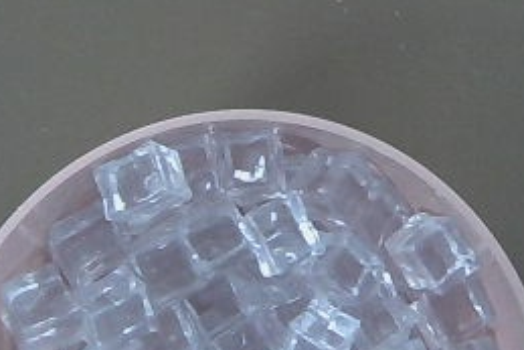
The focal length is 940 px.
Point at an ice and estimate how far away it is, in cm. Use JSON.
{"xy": [429, 247], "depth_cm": 32.9}
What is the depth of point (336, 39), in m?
0.401
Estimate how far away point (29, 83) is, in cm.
40.0
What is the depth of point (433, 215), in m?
0.325
